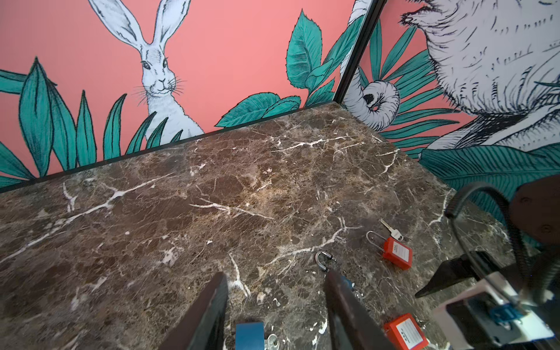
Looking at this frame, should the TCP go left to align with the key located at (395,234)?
No.

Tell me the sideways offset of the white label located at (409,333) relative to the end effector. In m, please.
Right: 0.204 metres.

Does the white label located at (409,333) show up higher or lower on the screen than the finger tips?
Lower.

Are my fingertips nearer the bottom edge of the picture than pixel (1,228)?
Yes.

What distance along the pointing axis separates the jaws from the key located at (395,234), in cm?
25.7 centimetres.

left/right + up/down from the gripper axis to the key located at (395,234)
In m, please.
Right: 0.269 metres, then down: 0.222 metres.

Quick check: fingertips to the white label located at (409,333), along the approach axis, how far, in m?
0.095 metres.

